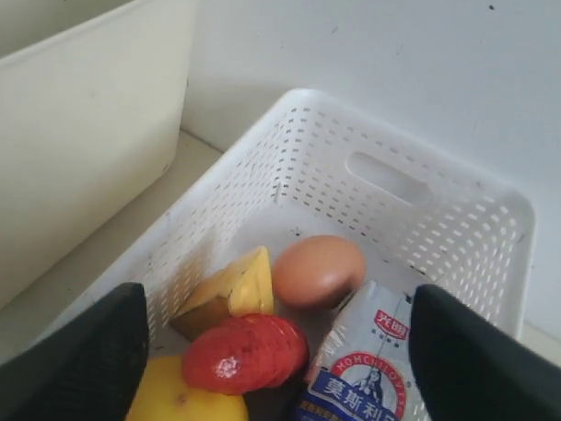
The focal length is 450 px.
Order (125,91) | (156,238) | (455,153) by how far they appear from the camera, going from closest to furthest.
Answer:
(156,238)
(125,91)
(455,153)

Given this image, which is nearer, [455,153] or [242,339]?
[242,339]

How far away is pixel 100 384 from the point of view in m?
0.09

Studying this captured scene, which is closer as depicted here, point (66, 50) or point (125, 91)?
point (66, 50)

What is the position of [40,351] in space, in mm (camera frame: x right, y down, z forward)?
(-43, 25, 83)

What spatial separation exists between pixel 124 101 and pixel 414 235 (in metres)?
0.18

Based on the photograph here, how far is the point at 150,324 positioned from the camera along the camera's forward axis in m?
0.22

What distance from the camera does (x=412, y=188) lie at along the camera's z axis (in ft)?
0.88

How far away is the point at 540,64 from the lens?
201mm

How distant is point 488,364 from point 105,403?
75 mm

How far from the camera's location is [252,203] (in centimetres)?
28.1

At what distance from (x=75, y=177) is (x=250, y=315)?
104mm

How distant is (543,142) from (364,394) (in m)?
0.15

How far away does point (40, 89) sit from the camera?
0.16m

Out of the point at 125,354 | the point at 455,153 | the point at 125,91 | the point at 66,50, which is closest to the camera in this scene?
the point at 125,354

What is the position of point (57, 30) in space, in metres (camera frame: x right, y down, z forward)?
(-0.162, -0.130, 0.326)

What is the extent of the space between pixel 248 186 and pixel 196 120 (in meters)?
0.10

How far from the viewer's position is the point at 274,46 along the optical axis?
0.26 metres

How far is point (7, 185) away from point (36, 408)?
0.13 m

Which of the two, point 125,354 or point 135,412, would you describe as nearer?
point 125,354

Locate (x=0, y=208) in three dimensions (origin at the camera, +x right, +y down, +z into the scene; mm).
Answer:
(-111, -1, 180)

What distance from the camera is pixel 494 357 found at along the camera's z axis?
0.275ft

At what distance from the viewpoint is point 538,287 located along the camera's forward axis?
0.910 feet
